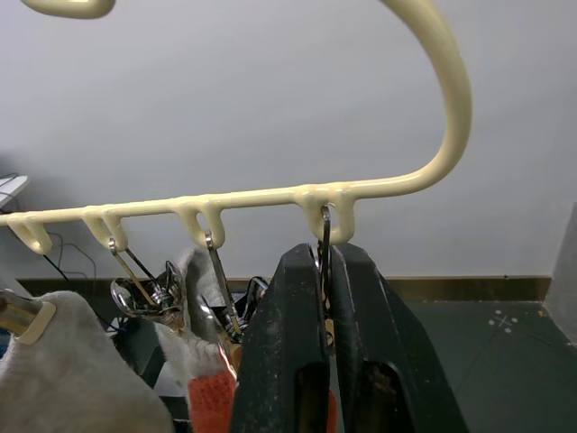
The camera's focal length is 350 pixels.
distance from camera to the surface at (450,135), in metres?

around 0.09 m

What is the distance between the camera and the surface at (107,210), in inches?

around 6 in

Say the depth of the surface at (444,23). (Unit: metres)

around 0.08 m

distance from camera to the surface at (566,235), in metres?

around 0.87 m

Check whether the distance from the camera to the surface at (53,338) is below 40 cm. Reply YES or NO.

YES

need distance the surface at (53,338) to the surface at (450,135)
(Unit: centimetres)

around 24 cm

